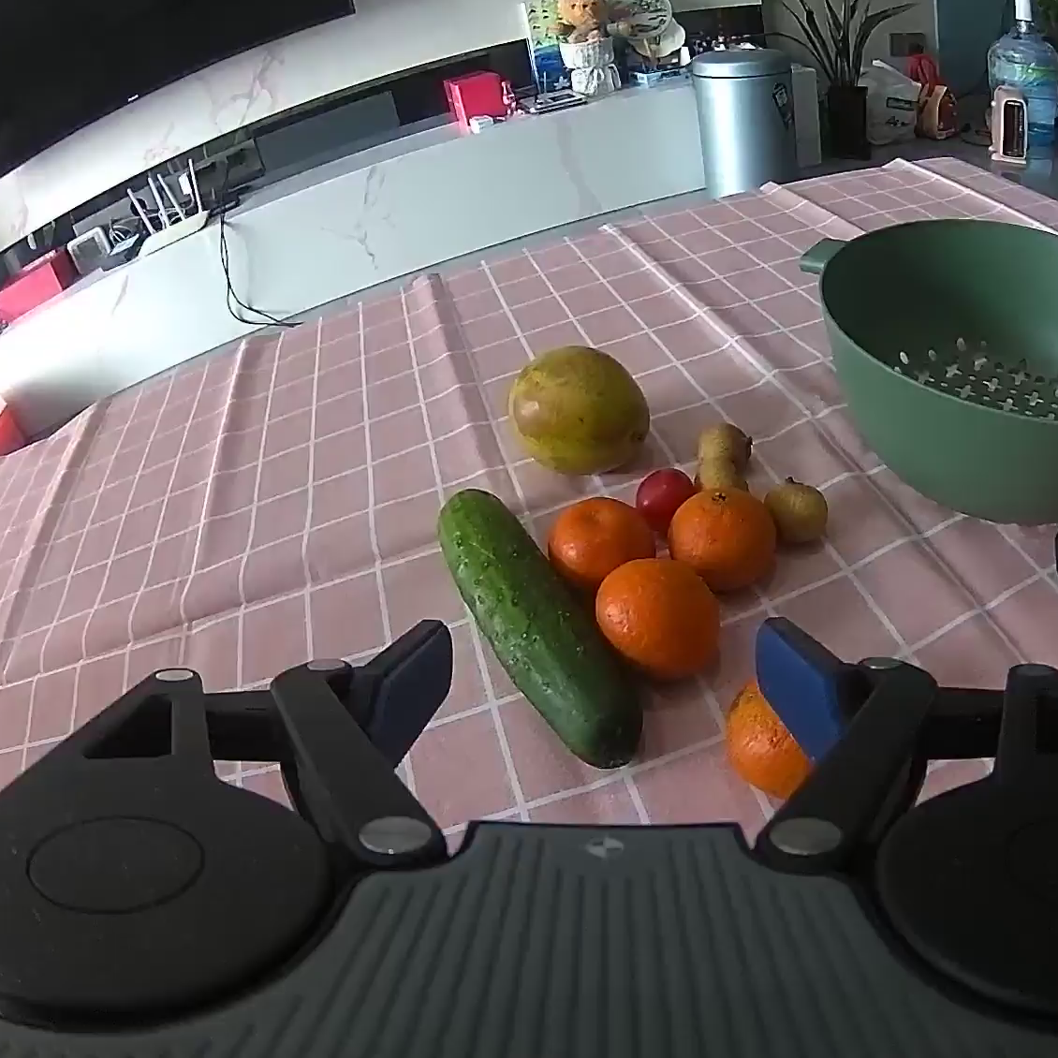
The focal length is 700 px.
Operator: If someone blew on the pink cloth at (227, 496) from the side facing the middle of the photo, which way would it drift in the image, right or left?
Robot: Left
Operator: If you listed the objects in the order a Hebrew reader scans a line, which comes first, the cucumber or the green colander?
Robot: The green colander
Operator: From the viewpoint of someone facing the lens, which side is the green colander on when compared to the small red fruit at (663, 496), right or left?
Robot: Left
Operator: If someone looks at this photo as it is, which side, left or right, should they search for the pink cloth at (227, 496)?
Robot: Left
